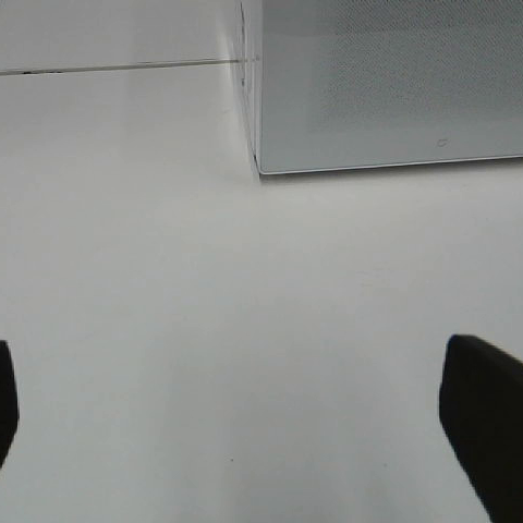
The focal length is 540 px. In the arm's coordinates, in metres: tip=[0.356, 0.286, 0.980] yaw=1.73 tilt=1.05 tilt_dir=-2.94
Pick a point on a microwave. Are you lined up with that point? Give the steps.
Microwave: pixel (353, 84)
Going straight down, the gripper lands: below the image
Gap right in the image ≈ 0.094 m
Gap up in the image ≈ 0.326 m
Image right, in the arm's axes = (cos(yaw), sin(yaw)) = (cos(1.73), sin(1.73)) = (-0.159, 0.987)
Image up, in the arm's axes = (-sin(yaw), cos(yaw)) = (-0.987, -0.159)
Move = gap right · image right + gap up · image up = 0.094 · (-0.159, 0.987) + 0.326 · (-0.987, -0.159) = (-0.337, 0.041) m
Target = tip + move = (0.356, 0.286) + (-0.337, 0.041) = (0.019, 0.327) m
Length of the move = √((-0.337)² + 0.041²) = 0.339 m
Lined up (within 0.02 m)? 0.339 ≥ 0.02, so no
